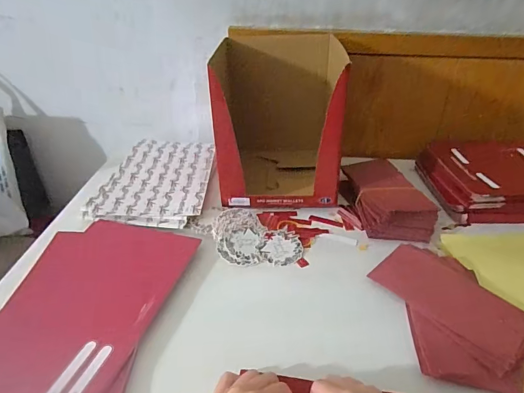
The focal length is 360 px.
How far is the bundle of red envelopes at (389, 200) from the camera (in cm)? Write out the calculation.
Edges: (343, 165), (425, 242)
Actual size ~ 19.5 cm
Size in pixels = sqrt((425 - 343)**2 + (242 - 165)**2) = 112 px
Distance = focal length * actual size / size in pixels = 360 * 19.5 / 112 = 62.7 cm
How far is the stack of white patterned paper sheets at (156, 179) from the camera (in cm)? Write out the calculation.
Edges: (81, 208), (202, 208)
Actual size ~ 22.7 cm
Size in pixels = 202 - 81 = 121 px
Distance = focal length * actual size / size in pixels = 360 * 22.7 / 121 = 67.5 cm
